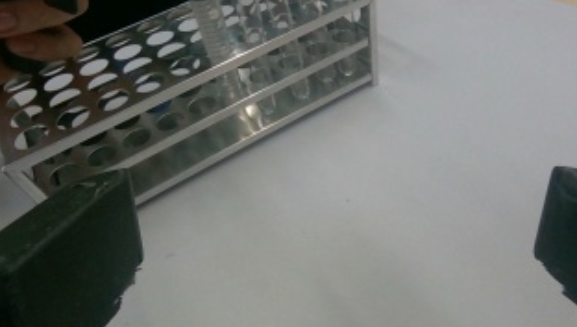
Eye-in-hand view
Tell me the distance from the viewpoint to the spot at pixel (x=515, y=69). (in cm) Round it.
Its depth is about 30 cm.
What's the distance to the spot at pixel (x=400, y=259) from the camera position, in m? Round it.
Estimated at 0.21 m.
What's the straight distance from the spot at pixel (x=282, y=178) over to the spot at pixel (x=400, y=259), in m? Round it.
Around 0.10 m.
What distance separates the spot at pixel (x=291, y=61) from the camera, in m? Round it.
Around 0.28 m.
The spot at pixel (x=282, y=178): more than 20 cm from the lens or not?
Yes.
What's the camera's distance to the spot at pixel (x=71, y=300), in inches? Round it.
Its depth is about 3 in.
